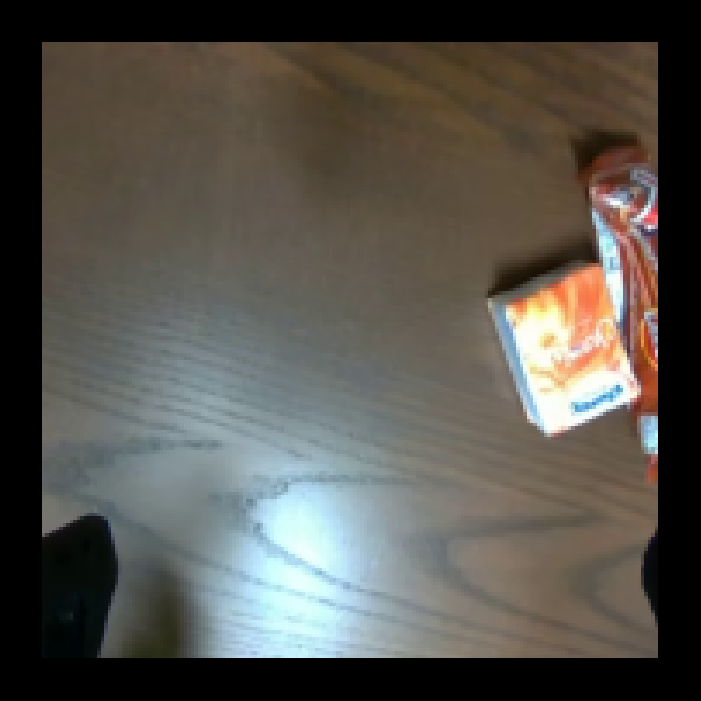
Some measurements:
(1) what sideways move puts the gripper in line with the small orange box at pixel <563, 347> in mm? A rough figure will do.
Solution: right: 88 mm
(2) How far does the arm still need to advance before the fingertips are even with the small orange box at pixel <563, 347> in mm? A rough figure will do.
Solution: 166 mm
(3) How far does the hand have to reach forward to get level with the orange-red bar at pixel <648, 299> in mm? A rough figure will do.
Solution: 174 mm
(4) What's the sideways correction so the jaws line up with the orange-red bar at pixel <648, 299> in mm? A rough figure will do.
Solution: right: 128 mm
